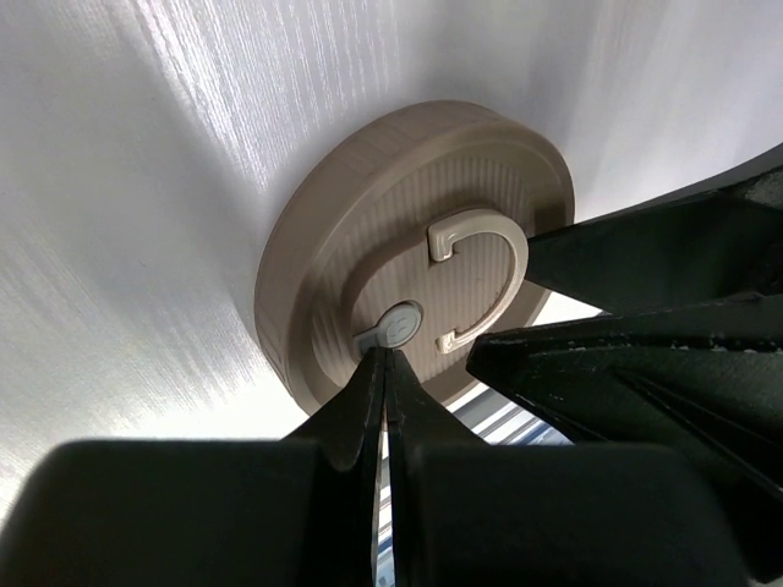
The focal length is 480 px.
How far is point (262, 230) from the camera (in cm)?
12.4
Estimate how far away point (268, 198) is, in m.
0.120
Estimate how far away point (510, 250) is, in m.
0.161
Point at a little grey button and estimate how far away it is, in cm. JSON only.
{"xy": [394, 328], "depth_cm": 15.0}
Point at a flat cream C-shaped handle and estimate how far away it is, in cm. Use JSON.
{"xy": [465, 220], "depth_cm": 14.1}
